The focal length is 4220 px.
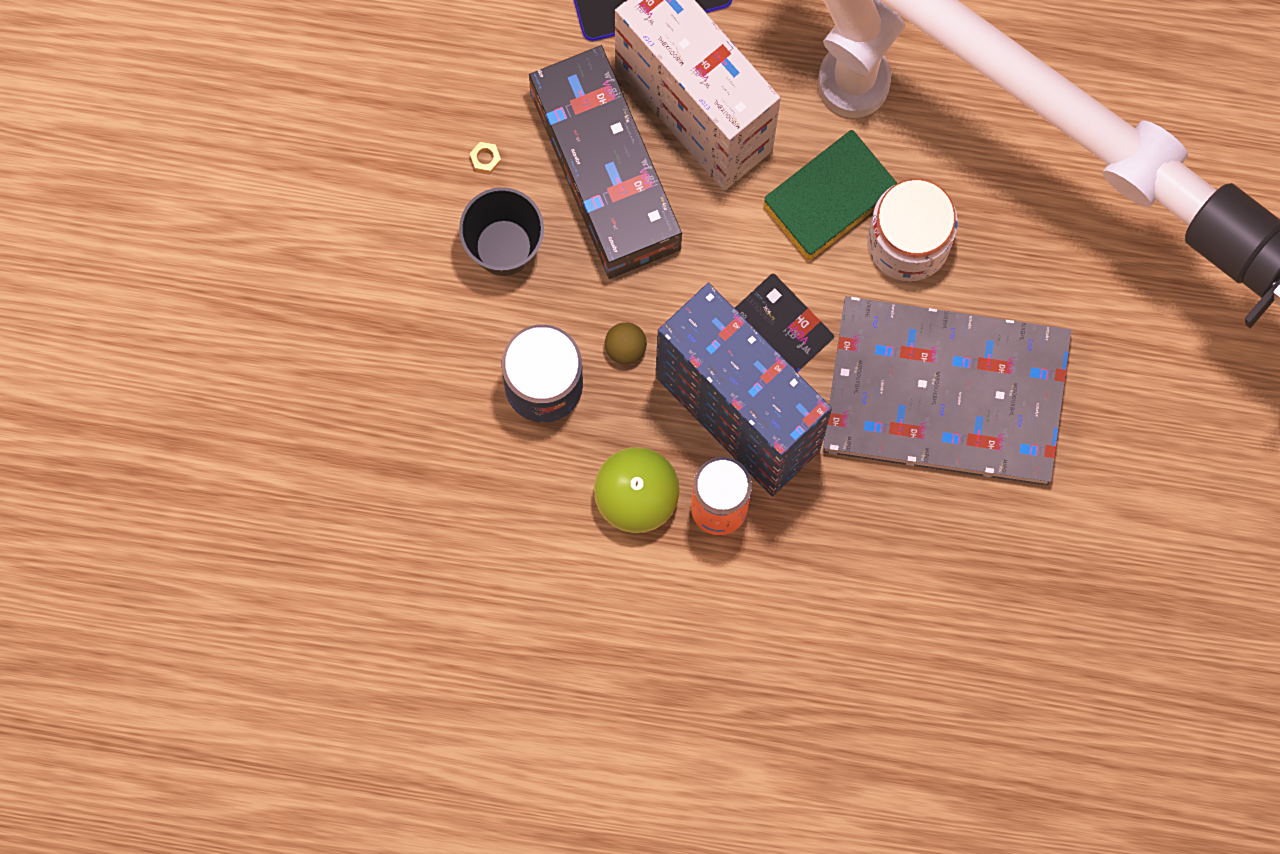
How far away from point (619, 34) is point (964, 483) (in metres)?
0.532

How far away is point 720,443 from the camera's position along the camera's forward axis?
3.973 metres

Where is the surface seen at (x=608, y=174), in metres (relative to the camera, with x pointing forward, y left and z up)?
(3.946, 0.029, 0.236)

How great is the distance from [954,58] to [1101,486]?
43.6 cm

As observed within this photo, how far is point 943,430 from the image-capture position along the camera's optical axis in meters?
3.956

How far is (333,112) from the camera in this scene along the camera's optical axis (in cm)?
403.1

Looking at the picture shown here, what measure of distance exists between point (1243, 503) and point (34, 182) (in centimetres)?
118.5

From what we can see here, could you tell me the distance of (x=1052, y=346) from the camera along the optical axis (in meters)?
3.970

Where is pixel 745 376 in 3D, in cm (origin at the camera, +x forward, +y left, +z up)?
(375.6, -9.4, 4.5)

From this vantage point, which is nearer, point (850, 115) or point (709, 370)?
point (709, 370)

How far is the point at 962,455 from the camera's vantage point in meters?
3.952

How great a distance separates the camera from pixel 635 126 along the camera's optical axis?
3.954m

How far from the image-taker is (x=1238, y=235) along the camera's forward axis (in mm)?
3662

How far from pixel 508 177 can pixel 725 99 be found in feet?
0.942

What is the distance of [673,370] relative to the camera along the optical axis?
386.7cm

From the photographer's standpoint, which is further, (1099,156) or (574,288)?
(574,288)
